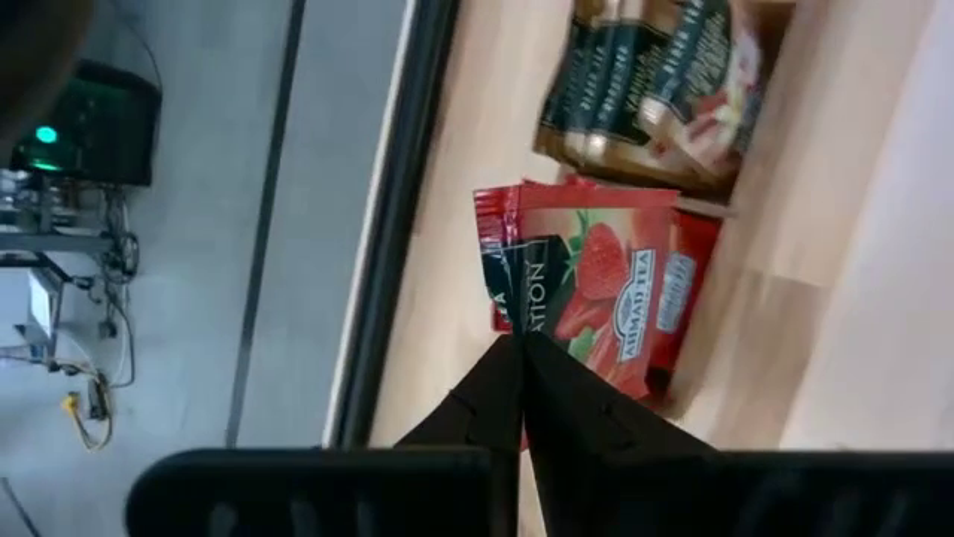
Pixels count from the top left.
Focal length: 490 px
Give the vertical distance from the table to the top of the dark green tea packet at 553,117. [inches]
2.7

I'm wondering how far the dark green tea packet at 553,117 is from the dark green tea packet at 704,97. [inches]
2.1

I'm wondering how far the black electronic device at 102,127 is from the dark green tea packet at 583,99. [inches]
102.2

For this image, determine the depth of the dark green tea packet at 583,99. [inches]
7.3

